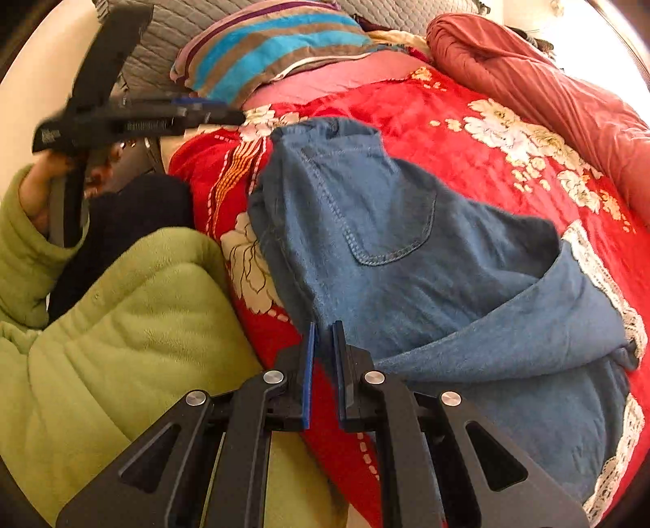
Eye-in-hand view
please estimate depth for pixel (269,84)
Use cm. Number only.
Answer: 37.8
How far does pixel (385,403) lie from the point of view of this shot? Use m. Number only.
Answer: 0.062
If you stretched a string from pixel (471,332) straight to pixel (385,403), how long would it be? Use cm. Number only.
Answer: 9.0
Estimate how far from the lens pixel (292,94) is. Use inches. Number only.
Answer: 15.2
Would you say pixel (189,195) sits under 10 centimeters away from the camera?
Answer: no
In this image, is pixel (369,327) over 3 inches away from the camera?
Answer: yes
